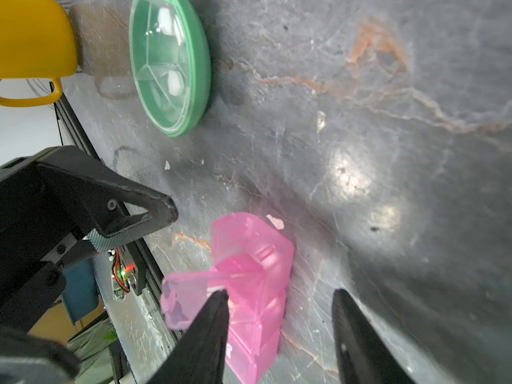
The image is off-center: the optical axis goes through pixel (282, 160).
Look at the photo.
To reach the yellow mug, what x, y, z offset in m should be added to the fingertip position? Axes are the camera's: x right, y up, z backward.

(-0.268, 0.165, -0.151)

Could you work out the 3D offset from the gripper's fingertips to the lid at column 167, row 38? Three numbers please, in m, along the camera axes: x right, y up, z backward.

(-0.061, 0.112, -0.041)

